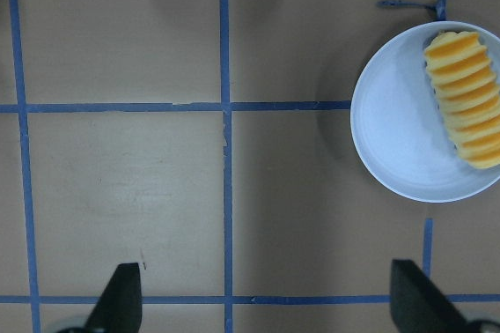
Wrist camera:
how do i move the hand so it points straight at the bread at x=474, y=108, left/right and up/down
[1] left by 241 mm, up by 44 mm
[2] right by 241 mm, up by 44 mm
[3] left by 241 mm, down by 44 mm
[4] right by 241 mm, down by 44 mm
2

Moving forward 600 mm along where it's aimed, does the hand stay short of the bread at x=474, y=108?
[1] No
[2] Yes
1

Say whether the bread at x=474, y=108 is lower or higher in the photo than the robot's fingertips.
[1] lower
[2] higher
2

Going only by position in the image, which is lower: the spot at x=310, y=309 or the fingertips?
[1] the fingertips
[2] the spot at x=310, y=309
2

